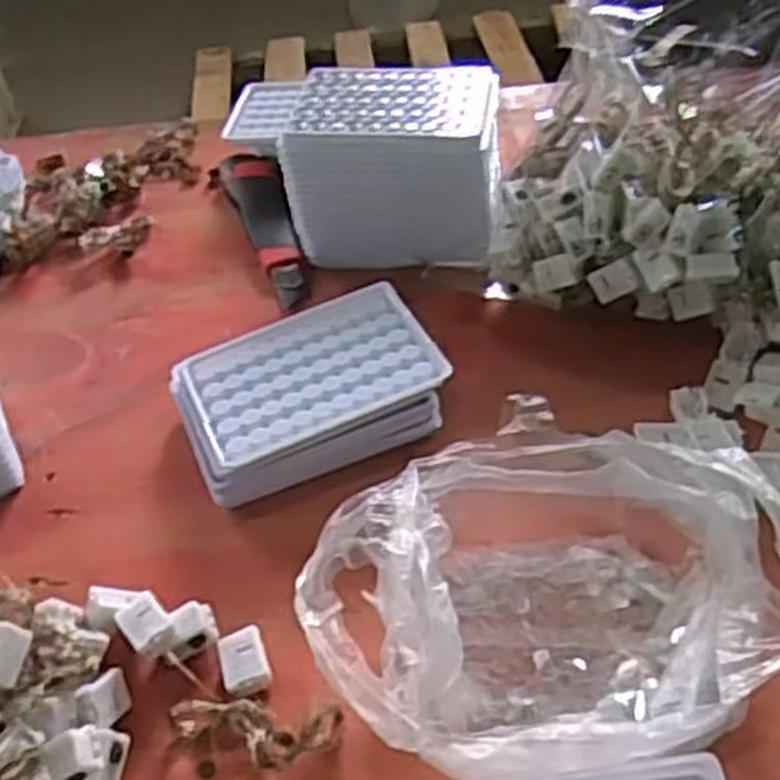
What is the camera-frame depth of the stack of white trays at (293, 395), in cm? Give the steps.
Edge pixels: (190, 446), (442, 350)
Actual size across the line of sight ≈ 15.1 cm
Size in the image = √((442 - 190)² + (446 - 350)²) = 270 px
Focal length ≈ 980 px
Distance from the camera = focal length · actual size / size in the image = 980 · 15.1 / 270 = 54.8 cm
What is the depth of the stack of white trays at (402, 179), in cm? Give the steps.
Edge pixels: (280, 165), (500, 165)
Actual size across the line of sight ≈ 14.5 cm
Size in the image = 500 - 280 = 220 px
Distance from the camera = focal length · actual size / size in the image = 980 · 14.5 / 220 = 64.6 cm
